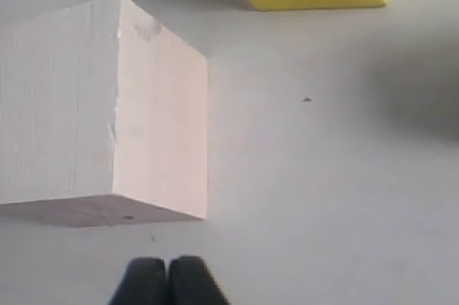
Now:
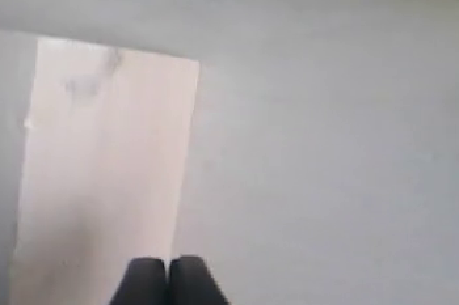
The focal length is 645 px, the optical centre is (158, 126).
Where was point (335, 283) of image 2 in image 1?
[236, 176]
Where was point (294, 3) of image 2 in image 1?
[211, 29]
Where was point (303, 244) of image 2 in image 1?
[218, 158]
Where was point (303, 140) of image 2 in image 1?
[217, 100]
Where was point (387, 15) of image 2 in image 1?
[257, 28]
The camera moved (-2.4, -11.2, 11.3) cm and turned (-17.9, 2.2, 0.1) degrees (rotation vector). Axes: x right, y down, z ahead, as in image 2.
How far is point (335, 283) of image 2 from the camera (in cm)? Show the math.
In image 1: (236, 176)
Lens distortion: small
Corrected for the turn = (236, 176) rotated by (17.9, -2.2, -0.1) degrees = (212, -28)
Disparity in y = -28 − 283 = -311 px
Pixels from centre = -28 − 126 = -154 px
Depth = (focal length × move down − pixels from centre × move ahead) / disparity = (645 × (-11.2) − (-154) × 11.3) / (-311) = (-7224 − (-1740.2)) / (-311) = -5483.8 / (-311) = 17.6 cm
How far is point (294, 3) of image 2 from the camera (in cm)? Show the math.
In image 1: (211, 29)
Lens distortion: small
Corrected for the turn = (211, 29) rotated by (17.9, -2.2, -0.1) degrees = (190, -194)
Disparity in y = -194 − 3 = -197 px
Pixels from centre = -194 − 126 = -320 px
Depth = (focal length × move down − pixels from centre × move ahead) / disparity = (645 × (-11.2) − (-320) × 11.3) / (-197) = (-7224 − (-3616)) / (-197) = -3608 / (-197) = 18.3 cm
